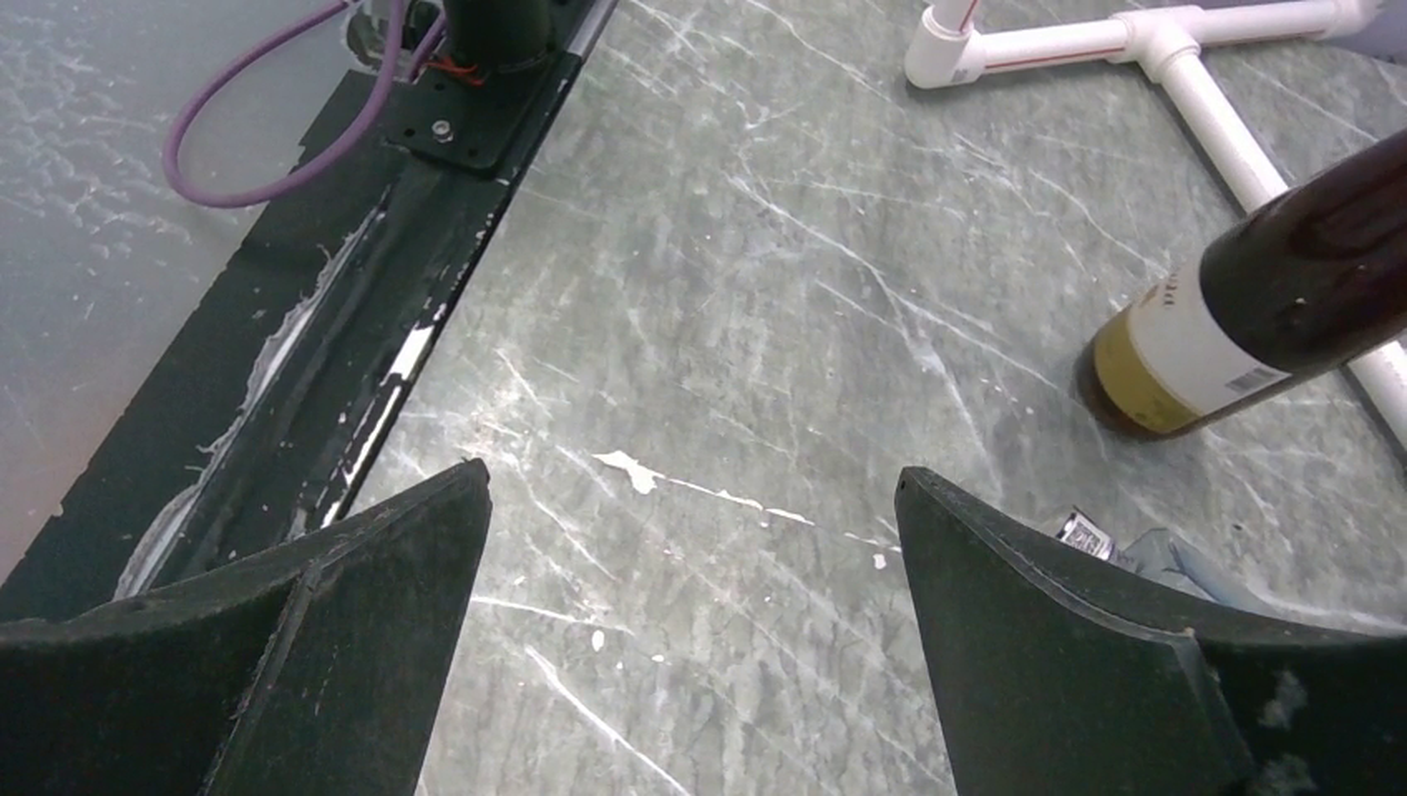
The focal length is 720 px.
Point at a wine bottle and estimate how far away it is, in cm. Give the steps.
Pixel: (1286, 302)
Edges: (1227, 231), (1303, 380)
Span in the image = sqrt((1303 - 1227)^2 + (380 - 231)^2) = 167 px
Physical span: about 7.2 cm
Distance = focal length * physical span / span in the image = 720 * 7.2 / 167 = 31.0 cm
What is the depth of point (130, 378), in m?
0.35
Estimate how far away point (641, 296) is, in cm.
40.9
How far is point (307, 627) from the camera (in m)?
0.09
